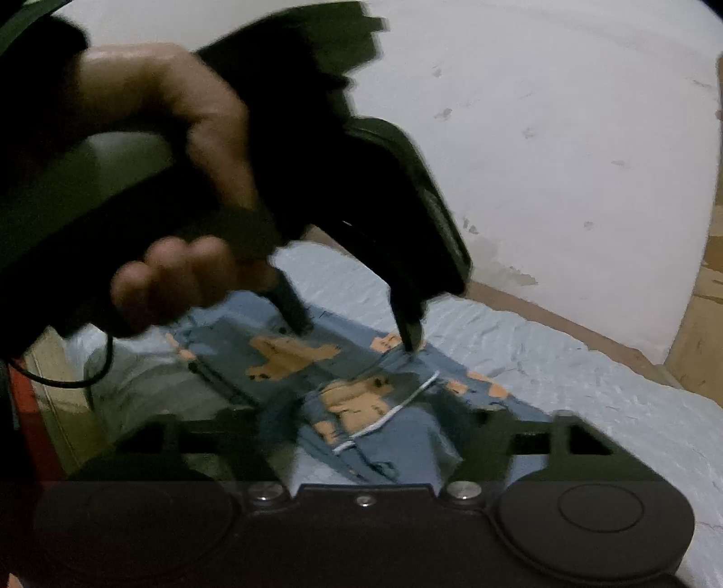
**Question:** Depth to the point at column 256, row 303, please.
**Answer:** about 29.8 centimeters

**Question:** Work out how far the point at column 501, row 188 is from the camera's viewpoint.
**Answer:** about 134.0 centimeters

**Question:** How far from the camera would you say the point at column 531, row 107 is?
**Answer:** about 119.9 centimeters

